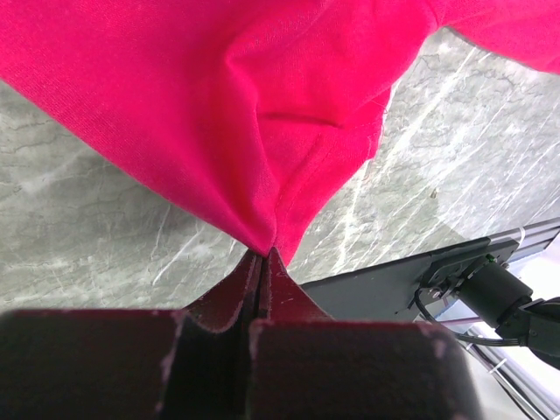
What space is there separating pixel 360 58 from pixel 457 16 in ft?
0.174

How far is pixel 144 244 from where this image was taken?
0.159 m

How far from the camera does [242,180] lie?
0.470ft

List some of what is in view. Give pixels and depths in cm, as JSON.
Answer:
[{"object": "cloth", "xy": [220, 105], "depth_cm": 13.0}]

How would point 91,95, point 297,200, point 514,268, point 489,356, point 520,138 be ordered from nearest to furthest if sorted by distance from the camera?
point 91,95 < point 297,200 < point 520,138 < point 514,268 < point 489,356

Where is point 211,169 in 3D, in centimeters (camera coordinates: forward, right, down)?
(14.0, -2.8, -1.8)

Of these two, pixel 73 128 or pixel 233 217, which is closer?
pixel 73 128

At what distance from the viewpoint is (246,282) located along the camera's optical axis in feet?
0.328

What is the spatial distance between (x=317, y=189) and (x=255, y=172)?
4.6 centimetres

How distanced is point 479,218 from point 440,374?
1.252ft

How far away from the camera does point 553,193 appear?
43.9 cm

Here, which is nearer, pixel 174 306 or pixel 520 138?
pixel 174 306

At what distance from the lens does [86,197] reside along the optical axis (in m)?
0.131

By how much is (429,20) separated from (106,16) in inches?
4.89

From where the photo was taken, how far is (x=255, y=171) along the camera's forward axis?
0.143 metres

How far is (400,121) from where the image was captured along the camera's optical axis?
198 millimetres

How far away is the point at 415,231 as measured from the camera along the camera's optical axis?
295 mm

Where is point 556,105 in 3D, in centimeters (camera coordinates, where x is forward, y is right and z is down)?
(29.0, 23.8, -9.1)
